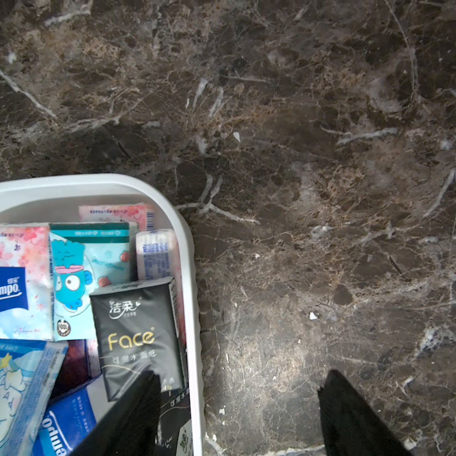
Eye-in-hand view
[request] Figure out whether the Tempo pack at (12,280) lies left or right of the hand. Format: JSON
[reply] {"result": "left"}
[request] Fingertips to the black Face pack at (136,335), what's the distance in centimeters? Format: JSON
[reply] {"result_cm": 8.1}
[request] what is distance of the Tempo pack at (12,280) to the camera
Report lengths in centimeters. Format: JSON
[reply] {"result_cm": 17.0}
